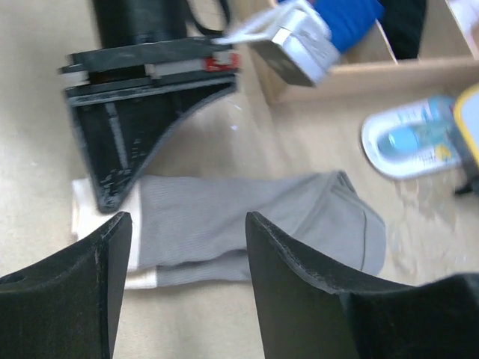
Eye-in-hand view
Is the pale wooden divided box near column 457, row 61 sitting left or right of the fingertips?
right
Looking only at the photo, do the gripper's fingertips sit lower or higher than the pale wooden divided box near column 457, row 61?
lower
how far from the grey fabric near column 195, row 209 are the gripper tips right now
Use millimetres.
~95 millimetres
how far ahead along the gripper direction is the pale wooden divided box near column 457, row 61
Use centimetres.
~21.2 centimetres
